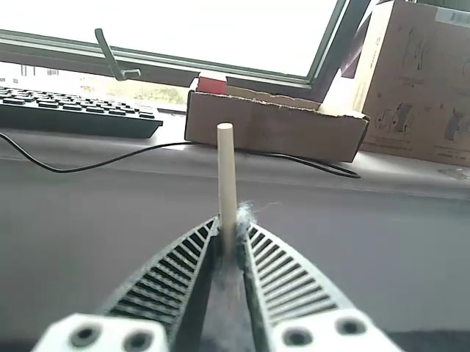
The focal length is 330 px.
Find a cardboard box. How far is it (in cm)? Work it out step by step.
Position in the image: (275, 125)
Endpoints: (187, 110), (363, 137)
Span in pixels = √((363 − 187)² + (137 − 110)²) = 178 px
True span ≈ 18.6 cm
Depth = focal length × true span / span in pixels = 330 × 18.6 / 178 = 34.5 cm
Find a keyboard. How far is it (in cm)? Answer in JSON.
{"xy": [74, 118], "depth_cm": 29.4}
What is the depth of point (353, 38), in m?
0.719
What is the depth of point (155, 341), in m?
0.071
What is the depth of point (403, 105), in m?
0.441
